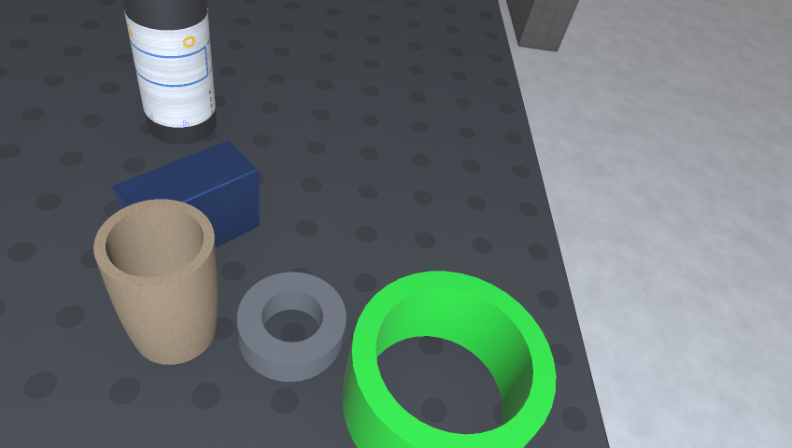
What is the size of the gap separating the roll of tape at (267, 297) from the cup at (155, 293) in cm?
1.0 centimetres

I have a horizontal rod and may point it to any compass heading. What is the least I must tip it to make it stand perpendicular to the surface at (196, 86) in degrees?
0°

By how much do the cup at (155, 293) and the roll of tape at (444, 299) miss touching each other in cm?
7.0 centimetres

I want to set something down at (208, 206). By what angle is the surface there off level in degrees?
90°

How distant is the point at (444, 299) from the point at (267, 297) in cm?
9.5 centimetres

